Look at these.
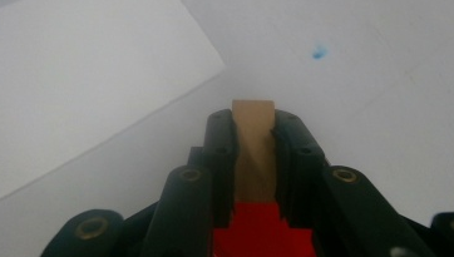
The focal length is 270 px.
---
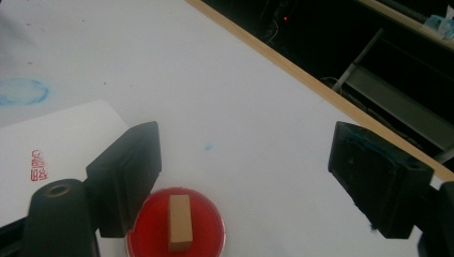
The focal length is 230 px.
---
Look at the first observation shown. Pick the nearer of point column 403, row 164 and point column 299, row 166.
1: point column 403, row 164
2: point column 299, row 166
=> 2: point column 299, row 166
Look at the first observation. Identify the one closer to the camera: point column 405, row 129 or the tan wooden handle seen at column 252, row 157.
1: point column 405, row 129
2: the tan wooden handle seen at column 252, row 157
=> 2: the tan wooden handle seen at column 252, row 157
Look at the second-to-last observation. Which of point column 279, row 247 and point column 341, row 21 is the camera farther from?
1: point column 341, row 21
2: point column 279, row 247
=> 1: point column 341, row 21
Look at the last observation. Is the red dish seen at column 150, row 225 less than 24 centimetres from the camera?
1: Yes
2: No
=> 1: Yes
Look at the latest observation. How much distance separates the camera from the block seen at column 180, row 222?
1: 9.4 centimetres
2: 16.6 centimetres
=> 2: 16.6 centimetres
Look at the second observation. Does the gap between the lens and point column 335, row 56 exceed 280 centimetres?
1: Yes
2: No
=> 2: No
